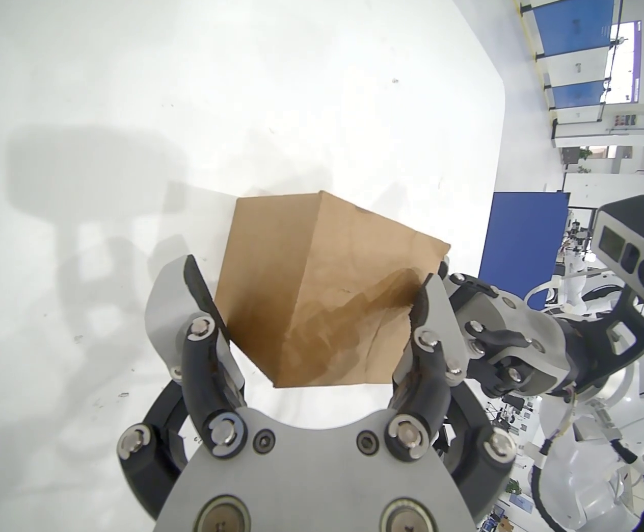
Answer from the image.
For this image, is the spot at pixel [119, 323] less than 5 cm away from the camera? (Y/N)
N
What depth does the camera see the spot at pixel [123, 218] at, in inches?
The depth is 4.4 in.
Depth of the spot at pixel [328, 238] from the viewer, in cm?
I'd say 10.0 cm.
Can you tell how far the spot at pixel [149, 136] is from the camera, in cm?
About 11.2 cm from the camera.
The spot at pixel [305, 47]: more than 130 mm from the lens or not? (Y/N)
Y
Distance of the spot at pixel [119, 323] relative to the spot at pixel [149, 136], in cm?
approx 9.4 cm
